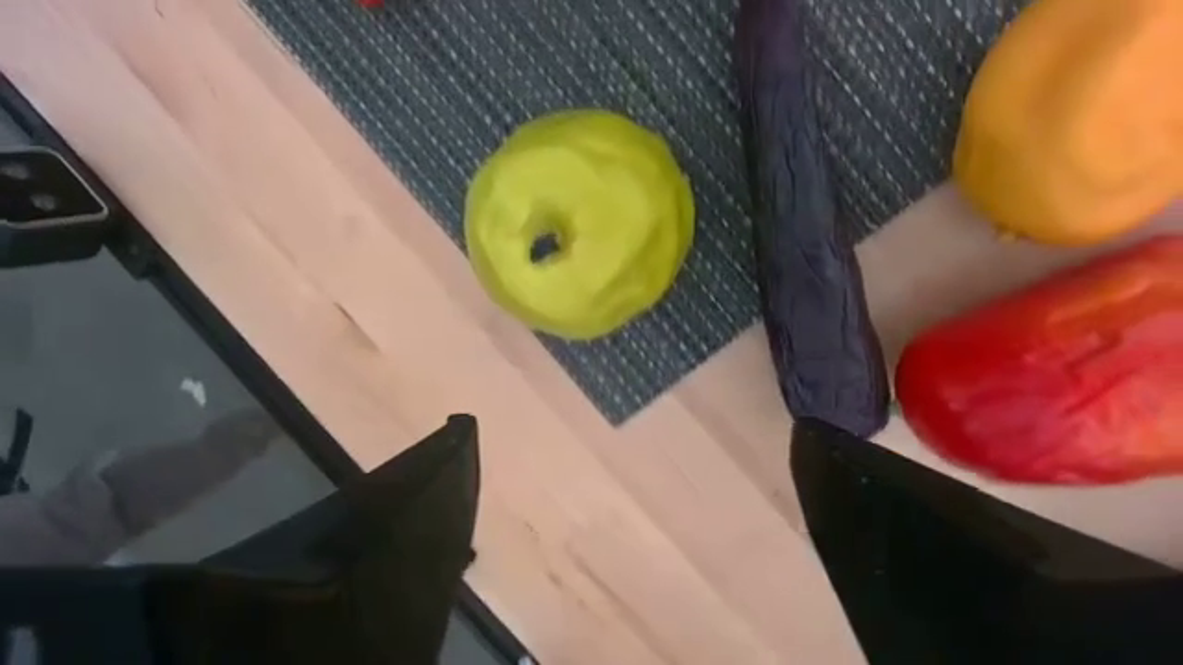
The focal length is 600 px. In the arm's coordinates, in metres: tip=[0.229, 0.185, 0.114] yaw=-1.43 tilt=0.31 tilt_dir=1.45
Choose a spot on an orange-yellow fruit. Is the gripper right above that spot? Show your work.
Orange-yellow fruit: pixel (1084, 111)
Spot straight below the gripper: (712, 295)
Gap right in the image ≈ 0.088 m
Gap up in the image ≈ 0.060 m
Image right, in the arm's axes = (cos(yaw), sin(yaw)) = (cos(-1.43), sin(-1.43)) = (0.140, -0.990)
Image up, in the arm's axes = (-sin(yaw), cos(yaw)) = (0.990, 0.140)
Move = gap right · image right + gap up · image up = 0.088 · (0.140, -0.990) + 0.060 · (0.990, 0.140) = (0.072, -0.079) m
New position = tip + move = (0.229, 0.185) + (0.072, -0.079) = (0.301, 0.106) m
Distance to move = √(0.072² + (-0.079)²) = 0.107 m
Lined up (within 0.02 m)? 0.107 ≥ 0.02, so no
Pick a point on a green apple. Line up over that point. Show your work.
Green apple: pixel (577, 220)
Spot straight below the gripper: (712, 295)
Gap right in the image ≈ -0.032 m
Gap up in the image ≈ 0.033 m
Image right, in the arm's axes = (cos(yaw), sin(yaw)) = (cos(-1.43), sin(-1.43)) = (0.140, -0.990)
Image up, in the arm's axes = (-sin(yaw), cos(yaw)) = (0.990, 0.140)
Move = gap right · image right + gap up · image up = -0.032 · (0.140, -0.990) + 0.033 · (0.990, 0.140) = (0.028, 0.036) m
New position = tip + move = (0.229, 0.185) + (0.028, 0.036) = (0.257, 0.221) m
Distance to move = √(0.028² + 0.036²) = 0.046 m
Lined up before moving (within 0.02 m)? 0.046 ≥ 0.02, so no
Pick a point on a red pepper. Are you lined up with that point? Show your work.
Red pepper: pixel (1054, 377)
Spot straight below the gripper: (712, 295)
Gap right in the image ≈ 0.096 m
Gap up in the image ≈ -0.008 m
Image right, in the arm's axes = (cos(yaw), sin(yaw)) = (cos(-1.43), sin(-1.43)) = (0.140, -0.990)
Image up, in the arm's axes = (-sin(yaw), cos(yaw)) = (0.990, 0.140)
Move = gap right · image right + gap up · image up = 0.096 · (0.140, -0.990) + (-0.008) · (0.990, 0.140) = (0.006, -0.096) m
New position = tip + move = (0.229, 0.185) + (0.006, -0.096) = (0.235, 0.089) m
Distance to move = √(0.006² + (-0.096)²) = 0.096 m
Lined up (within 0.02 m)? 0.096 ≥ 0.02, so no
